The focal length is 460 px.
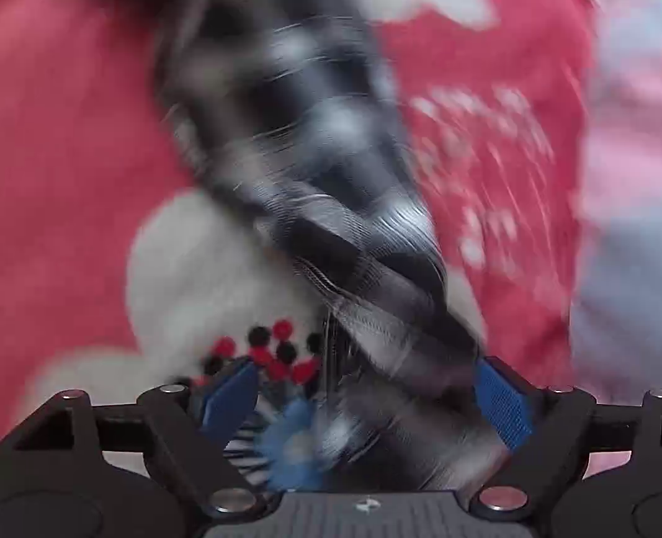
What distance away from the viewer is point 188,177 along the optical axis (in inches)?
7.63

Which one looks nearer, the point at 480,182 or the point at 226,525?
the point at 226,525

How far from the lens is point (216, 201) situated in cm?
19.7

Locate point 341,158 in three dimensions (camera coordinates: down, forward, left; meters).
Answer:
(-0.055, 0.226, -0.005)

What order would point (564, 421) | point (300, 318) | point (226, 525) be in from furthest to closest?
point (300, 318) → point (564, 421) → point (226, 525)

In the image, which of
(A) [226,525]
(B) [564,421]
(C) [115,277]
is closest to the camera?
(A) [226,525]

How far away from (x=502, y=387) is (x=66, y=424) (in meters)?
0.100

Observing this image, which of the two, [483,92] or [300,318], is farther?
[483,92]

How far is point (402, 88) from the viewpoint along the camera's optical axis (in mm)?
273

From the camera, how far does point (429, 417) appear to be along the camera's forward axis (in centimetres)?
20.5

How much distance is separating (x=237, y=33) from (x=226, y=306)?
15.0cm

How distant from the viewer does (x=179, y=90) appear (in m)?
0.203

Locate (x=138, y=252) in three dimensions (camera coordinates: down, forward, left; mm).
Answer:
(-6, 174, 78)

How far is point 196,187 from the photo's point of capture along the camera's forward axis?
19.4 centimetres

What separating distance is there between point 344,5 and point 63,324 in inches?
10.01

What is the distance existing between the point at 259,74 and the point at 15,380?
184mm

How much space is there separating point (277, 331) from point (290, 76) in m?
0.135

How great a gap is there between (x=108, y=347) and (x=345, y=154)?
14.4 centimetres

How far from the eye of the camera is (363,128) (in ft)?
0.792

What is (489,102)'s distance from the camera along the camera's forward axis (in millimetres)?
310

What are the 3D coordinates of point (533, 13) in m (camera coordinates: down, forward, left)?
(-0.271, 0.401, -0.208)

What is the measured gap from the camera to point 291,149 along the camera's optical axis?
0.219 metres
